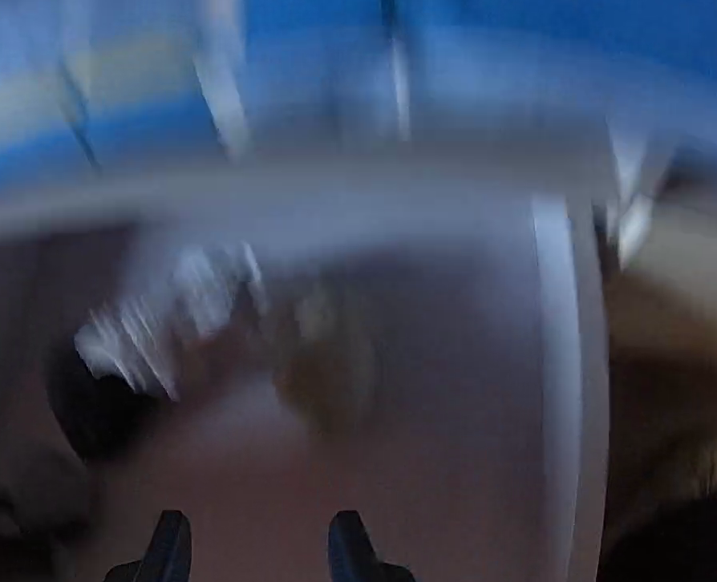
Query: Can you tell how far the surface at <533, 333> is from the camera in millimetres? Just the number.
Result: 328
Query: What distance is the surface at <379, 477> from the camera at in millimetres? Just the number.
Result: 294
Query: From this vantage point, how far off is the surface at <528, 530> in millimetres? Just the number.
Result: 271
Query: Could you estimate how far the surface at <158, 398> is from the camera in millimetres? Just the number.
Result: 320
Query: Which is farther from the spot the photo was taken from, the surface at <312, 571> or the surface at <347, 241>?
Result: surface at <347, 241>
Query: I want to know how far the surface at <403, 376> is from the camera. In millimetres, please. Just the number.
Result: 322
Query: Tell me the distance between the surface at <347, 241> and the surface at <158, 398>. In millimetres, please. Just the number.
Result: 179
